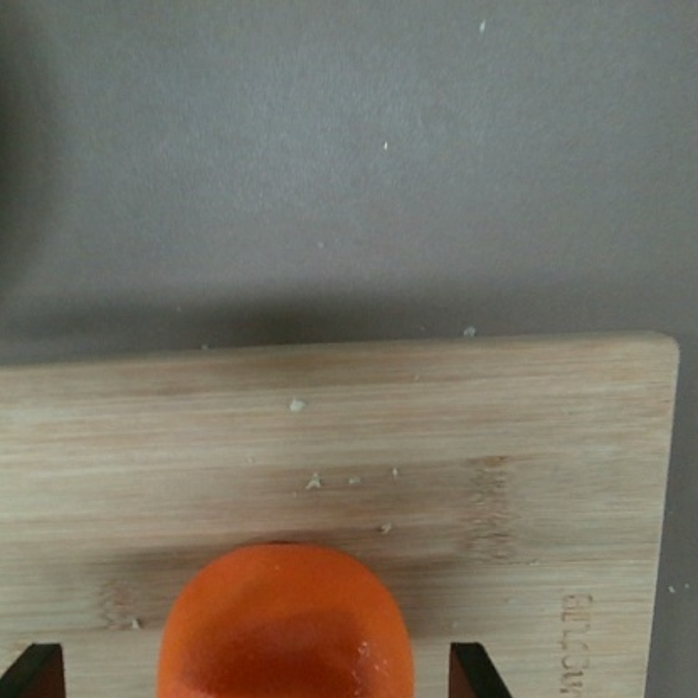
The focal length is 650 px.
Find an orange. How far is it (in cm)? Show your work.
Position in the image: (285, 682)
Edges: (158, 675), (412, 675)
Span in the image = 412 - 158 = 254 px
Real span ≈ 6.8 cm
Depth = focal length * real span / span in the image = 650 * 6.8 / 254 = 17.4 cm
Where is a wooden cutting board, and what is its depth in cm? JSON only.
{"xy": [490, 471], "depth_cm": 20.3}
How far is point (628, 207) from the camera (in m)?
0.196
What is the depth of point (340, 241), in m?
0.200
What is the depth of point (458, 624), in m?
0.217
